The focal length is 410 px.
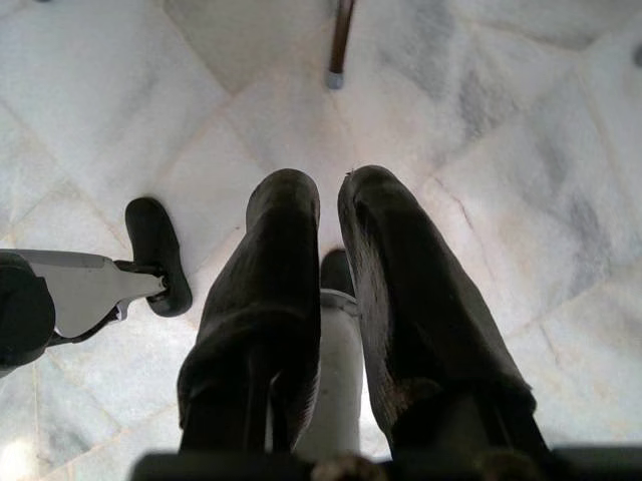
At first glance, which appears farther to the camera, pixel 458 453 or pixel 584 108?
pixel 584 108

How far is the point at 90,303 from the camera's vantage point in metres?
0.407

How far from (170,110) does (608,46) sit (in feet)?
2.156

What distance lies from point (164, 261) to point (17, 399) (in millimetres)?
420

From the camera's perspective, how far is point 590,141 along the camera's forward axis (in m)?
0.589

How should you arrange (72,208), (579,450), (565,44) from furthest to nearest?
(72,208), (565,44), (579,450)

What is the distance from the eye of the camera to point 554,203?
0.603 metres

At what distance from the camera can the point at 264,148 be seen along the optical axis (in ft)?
2.047

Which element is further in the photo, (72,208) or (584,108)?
(72,208)

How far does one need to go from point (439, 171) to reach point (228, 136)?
1.087 ft

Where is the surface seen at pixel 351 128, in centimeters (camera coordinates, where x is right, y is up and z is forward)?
(4.7, 16.0, 60.8)

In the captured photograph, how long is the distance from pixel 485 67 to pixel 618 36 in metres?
0.187

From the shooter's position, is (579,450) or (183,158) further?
(183,158)

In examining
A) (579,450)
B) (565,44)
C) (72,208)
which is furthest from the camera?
(72,208)

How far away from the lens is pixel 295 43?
0.599 meters

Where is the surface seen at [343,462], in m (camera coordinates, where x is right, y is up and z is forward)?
(0.004, -0.037, 0.064)

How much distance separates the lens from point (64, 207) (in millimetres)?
665

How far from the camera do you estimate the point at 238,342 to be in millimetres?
97

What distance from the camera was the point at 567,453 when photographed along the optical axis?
72 mm

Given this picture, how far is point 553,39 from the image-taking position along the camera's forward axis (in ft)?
1.890

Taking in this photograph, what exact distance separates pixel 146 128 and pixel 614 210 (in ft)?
2.403

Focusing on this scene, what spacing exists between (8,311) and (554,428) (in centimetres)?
74.8

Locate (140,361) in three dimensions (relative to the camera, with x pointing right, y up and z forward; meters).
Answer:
(-0.308, -0.218, 0.681)
